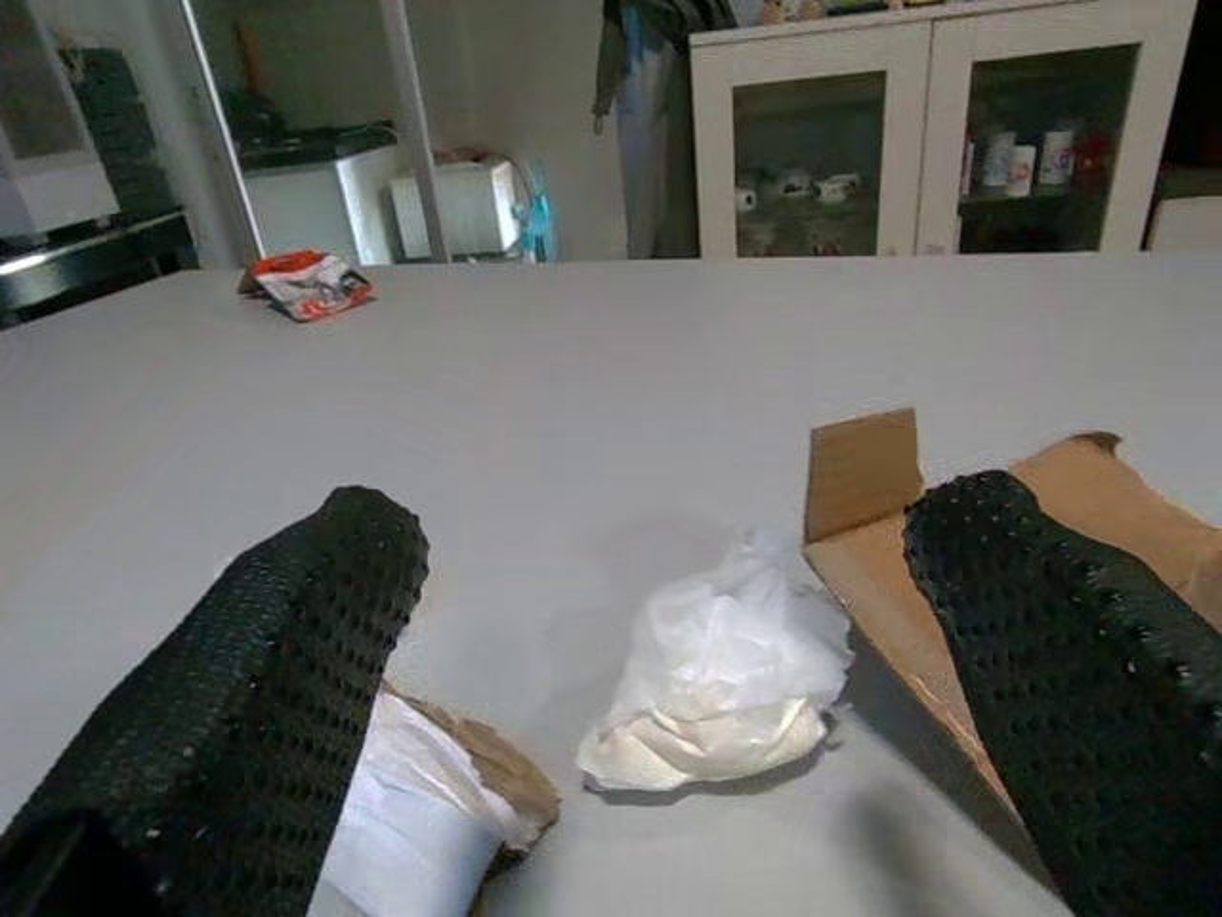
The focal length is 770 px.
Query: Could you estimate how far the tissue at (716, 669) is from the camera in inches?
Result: The tissue at (716, 669) is at a depth of 6.7 in.
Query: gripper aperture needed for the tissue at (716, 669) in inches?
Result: The tissue at (716, 669) has a width of 1.9 in.
